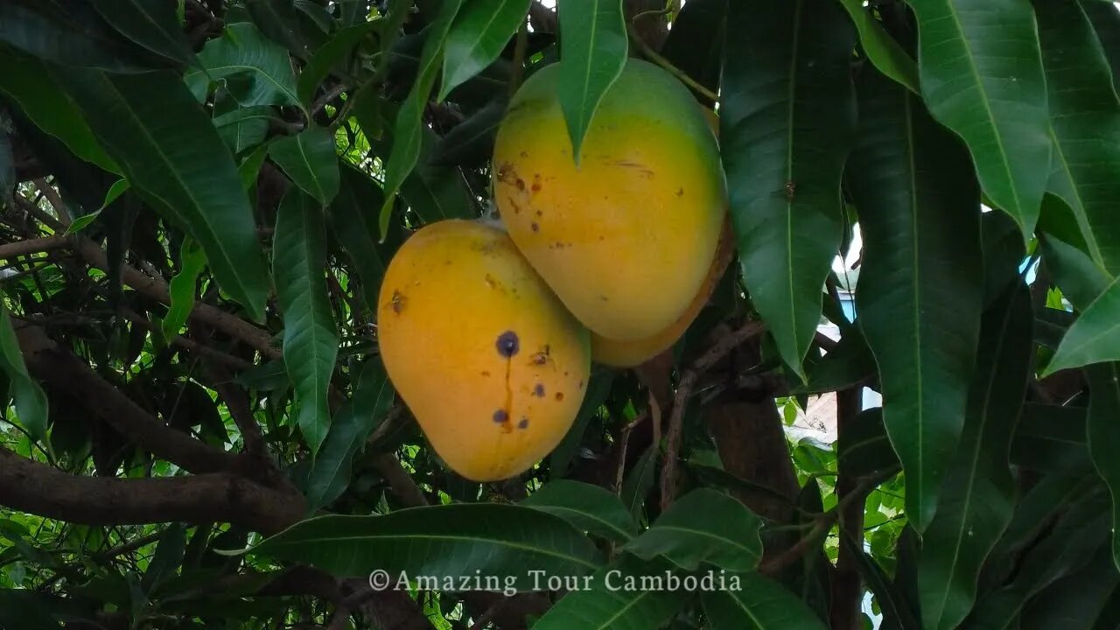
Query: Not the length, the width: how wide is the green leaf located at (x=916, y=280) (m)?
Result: ~0.048 m
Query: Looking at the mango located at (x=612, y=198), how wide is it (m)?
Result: ~0.088 m
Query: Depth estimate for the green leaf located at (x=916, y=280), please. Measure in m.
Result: ~0.614 m
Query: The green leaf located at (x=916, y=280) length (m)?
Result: ~0.174 m
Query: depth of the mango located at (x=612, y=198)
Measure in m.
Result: ~0.608 m
